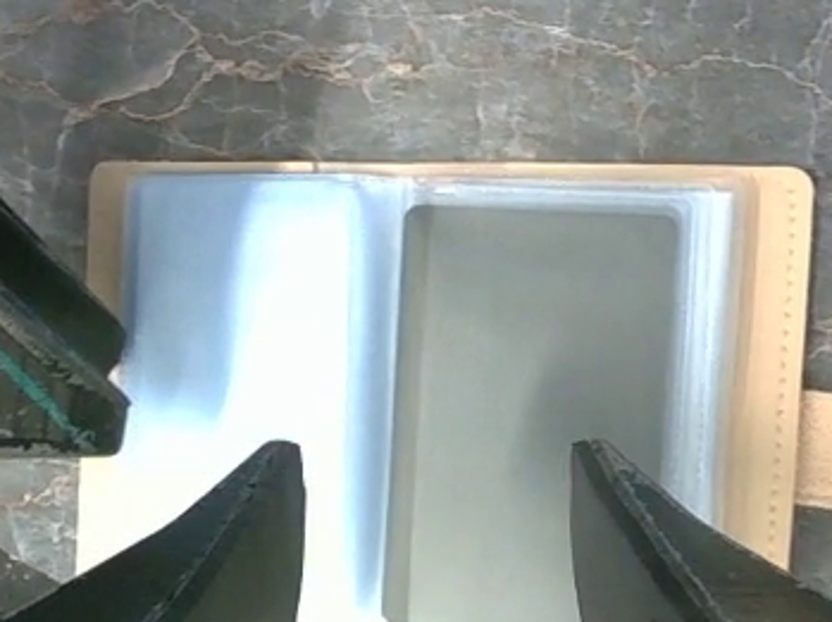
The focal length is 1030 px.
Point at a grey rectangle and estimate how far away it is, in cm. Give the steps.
Location: (537, 291)
Endpoints: (395, 421), (664, 436)
Size in pixels = √((664 − 395)² + (436 − 421)²) = 269 px
Actual size ≈ 5.4 cm
Depth = focal length × actual size / size in pixels = 1030 × 5.4 / 269 = 20.7 cm
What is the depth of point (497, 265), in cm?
20.5
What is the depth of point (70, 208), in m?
0.247
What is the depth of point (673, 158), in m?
0.198
